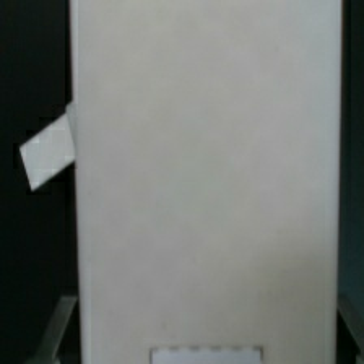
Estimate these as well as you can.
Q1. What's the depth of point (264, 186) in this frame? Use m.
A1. ~0.063 m

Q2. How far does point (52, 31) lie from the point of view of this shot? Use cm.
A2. ~21.8 cm

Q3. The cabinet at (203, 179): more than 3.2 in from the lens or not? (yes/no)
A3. no

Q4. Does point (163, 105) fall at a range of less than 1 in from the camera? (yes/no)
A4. no

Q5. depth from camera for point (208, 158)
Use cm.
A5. ~6.3 cm

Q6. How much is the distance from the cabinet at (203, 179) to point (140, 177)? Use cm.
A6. ~1.6 cm

